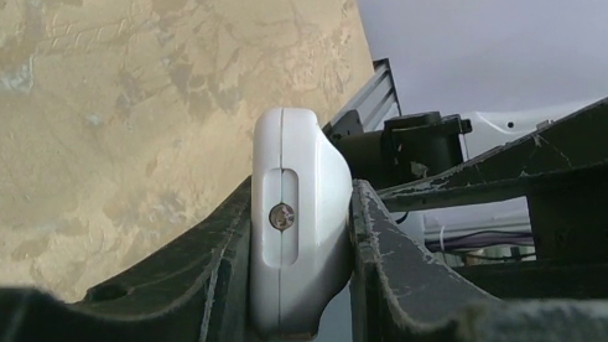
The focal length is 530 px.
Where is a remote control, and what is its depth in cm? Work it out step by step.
Position in the image: (295, 170)
Opposite edges: (298, 339), (303, 108)
Size in the image = √((303 - 298)² + (339 - 108)²) = 231 px
Physical size ≈ 5.1 cm
Depth = focal length × physical size / size in the image = 530 × 5.1 / 231 = 11.7 cm
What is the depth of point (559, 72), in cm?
75.4
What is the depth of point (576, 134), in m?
0.163
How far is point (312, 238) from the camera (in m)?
0.119
